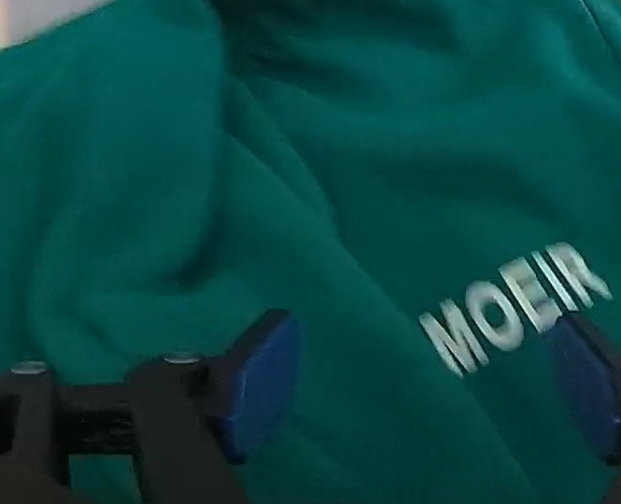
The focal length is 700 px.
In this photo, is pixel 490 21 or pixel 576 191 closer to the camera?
pixel 576 191

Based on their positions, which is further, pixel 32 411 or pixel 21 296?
pixel 21 296

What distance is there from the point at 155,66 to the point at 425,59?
0.412 feet

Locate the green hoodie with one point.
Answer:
(335, 175)

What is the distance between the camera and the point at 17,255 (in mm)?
215

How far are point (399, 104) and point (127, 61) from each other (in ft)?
0.375

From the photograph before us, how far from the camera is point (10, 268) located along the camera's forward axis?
0.699 ft

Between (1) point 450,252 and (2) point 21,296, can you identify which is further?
(1) point 450,252

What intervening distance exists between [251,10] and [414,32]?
0.074 m

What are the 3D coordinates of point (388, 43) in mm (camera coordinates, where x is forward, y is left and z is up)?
(305, -34, 94)

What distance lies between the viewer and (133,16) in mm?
256

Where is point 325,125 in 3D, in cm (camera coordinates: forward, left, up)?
(27.7, -0.6, 5.0)

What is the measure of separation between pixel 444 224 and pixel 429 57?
0.298ft

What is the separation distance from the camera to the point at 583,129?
0.847ft

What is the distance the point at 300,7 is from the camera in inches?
11.42

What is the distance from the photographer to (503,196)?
0.258 metres

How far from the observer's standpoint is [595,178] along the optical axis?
0.252 metres

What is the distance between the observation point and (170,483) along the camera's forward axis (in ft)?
0.252
